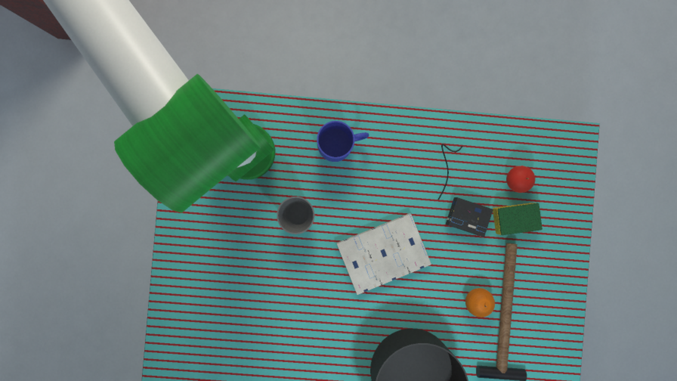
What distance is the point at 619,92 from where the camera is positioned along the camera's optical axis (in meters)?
1.745

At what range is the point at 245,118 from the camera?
91.8cm

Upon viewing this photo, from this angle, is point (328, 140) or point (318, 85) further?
point (318, 85)

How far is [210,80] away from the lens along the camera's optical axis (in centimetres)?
169.6

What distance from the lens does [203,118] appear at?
1.381ft

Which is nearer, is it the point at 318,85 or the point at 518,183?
the point at 518,183

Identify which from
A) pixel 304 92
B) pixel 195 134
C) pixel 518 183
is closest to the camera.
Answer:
pixel 195 134

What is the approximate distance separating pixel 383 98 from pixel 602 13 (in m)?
0.918

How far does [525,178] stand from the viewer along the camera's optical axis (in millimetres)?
1010

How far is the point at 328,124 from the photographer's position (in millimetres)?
964

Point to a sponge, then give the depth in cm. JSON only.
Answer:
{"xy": [517, 218], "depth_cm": 102.9}

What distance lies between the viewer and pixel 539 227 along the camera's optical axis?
103.0 cm

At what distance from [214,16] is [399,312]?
4.255ft

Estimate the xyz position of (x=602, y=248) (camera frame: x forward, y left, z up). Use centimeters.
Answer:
(173.7, -102.0, -22.3)

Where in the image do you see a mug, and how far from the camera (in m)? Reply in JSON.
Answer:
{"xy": [337, 140], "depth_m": 1.051}

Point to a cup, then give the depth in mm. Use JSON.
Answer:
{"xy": [295, 215], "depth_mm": 1046}

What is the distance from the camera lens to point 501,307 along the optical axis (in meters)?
1.049

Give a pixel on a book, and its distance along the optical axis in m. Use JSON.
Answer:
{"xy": [384, 253], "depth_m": 1.039}

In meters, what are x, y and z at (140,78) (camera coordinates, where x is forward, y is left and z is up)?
(0.441, 0.194, 0.109)

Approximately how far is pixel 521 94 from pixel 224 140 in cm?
157.0

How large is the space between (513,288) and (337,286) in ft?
1.340
